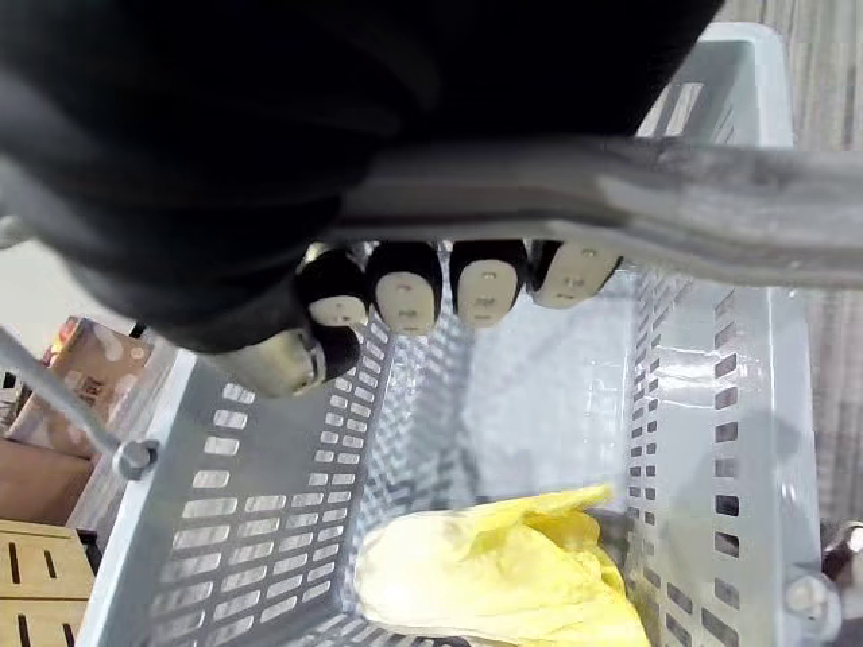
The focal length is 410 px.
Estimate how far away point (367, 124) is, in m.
0.056
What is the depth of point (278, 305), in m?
0.076
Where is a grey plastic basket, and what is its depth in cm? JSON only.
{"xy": [256, 565], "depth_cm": 24.6}
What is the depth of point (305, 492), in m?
0.289
